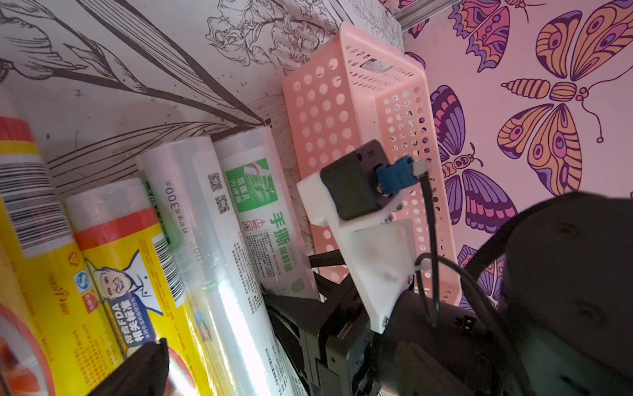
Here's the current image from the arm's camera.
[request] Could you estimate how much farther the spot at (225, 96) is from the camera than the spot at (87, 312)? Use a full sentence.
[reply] With the spot at (87, 312) set to zero depth, the spot at (225, 96) sits at 12.0cm.
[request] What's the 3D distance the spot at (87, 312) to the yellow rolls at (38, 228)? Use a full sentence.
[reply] The straight-line distance between the spot at (87, 312) and the yellow rolls at (38, 228) is 4.0cm.
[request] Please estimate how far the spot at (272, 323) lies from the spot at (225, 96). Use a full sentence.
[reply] The vector from the spot at (272, 323) to the spot at (225, 96) has a length of 17.8cm.
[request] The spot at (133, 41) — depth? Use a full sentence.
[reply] Seen from the camera, the spot at (133, 41) lies at a depth of 17.2cm.
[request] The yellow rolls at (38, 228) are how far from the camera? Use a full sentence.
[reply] The distance from the camera to the yellow rolls at (38, 228) comes out to 9.8cm.
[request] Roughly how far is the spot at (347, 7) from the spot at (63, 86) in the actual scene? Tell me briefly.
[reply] Straight-line distance, the spot at (347, 7) to the spot at (63, 86): 41.9cm.
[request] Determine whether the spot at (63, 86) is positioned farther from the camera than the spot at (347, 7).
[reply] no
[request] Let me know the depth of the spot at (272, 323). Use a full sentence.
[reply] The spot at (272, 323) appears at a camera distance of 18.4cm.
